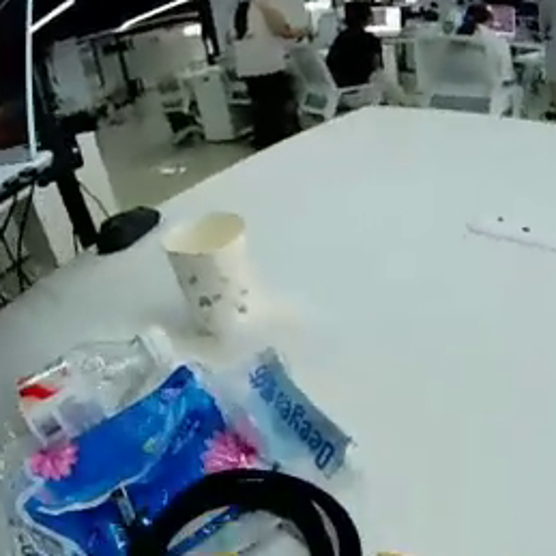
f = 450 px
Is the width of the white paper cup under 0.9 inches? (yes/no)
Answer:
No
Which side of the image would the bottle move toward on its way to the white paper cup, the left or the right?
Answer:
Right
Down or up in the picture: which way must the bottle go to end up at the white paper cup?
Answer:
Up
